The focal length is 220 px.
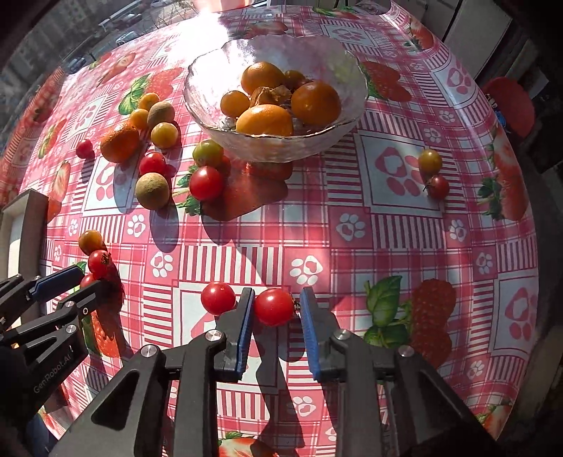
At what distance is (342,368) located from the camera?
2.55 inches

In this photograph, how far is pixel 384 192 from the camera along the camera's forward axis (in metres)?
0.14

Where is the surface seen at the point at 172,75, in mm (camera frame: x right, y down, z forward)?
(-124, -198, 181)

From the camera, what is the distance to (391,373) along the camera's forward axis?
61mm

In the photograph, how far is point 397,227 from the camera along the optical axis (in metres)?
0.14

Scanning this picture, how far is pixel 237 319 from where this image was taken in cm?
9.1

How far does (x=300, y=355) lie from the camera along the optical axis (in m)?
0.12

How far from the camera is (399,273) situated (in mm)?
129

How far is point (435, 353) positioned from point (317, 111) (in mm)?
196

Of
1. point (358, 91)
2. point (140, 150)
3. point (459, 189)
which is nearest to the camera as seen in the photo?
point (358, 91)

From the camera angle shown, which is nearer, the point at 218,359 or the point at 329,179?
the point at 218,359

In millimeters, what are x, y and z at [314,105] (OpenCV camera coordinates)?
(25, -89, 123)

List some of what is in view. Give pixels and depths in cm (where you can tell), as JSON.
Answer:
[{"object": "pink strawberry-print cloth", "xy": [387, 229], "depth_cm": 13.6}, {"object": "glass bowl", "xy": [338, 56]}]

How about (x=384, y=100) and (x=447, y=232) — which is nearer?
(x=447, y=232)

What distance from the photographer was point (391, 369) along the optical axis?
0.06 m

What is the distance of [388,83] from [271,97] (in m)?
0.15

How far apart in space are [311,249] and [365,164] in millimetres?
78

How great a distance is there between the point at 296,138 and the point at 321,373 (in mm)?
102
